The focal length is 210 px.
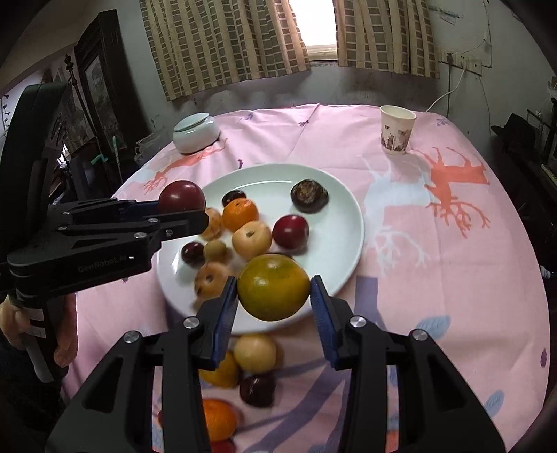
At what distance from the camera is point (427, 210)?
236mm

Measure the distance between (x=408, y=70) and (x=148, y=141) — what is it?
1.318 m

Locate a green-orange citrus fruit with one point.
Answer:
(274, 292)

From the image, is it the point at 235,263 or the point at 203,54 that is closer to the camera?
the point at 235,263

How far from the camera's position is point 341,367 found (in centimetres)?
6.1

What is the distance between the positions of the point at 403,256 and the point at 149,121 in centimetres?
184.7

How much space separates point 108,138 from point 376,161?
6.408 ft

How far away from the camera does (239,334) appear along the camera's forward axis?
0.163 m

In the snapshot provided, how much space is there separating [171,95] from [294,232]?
54.54 inches

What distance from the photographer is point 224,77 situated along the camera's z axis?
0.933 meters

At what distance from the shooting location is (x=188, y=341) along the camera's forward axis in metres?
0.063

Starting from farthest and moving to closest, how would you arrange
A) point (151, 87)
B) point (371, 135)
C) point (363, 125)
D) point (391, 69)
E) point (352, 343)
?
point (151, 87), point (391, 69), point (363, 125), point (371, 135), point (352, 343)

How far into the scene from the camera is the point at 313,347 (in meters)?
0.170

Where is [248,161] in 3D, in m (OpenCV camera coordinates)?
(-0.055, -0.134, 0.414)

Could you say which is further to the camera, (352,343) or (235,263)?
(235,263)

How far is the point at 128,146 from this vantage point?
129.9cm

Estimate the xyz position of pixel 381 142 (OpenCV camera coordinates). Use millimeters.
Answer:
(217, -175, 379)

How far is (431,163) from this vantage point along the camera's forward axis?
11.66 inches
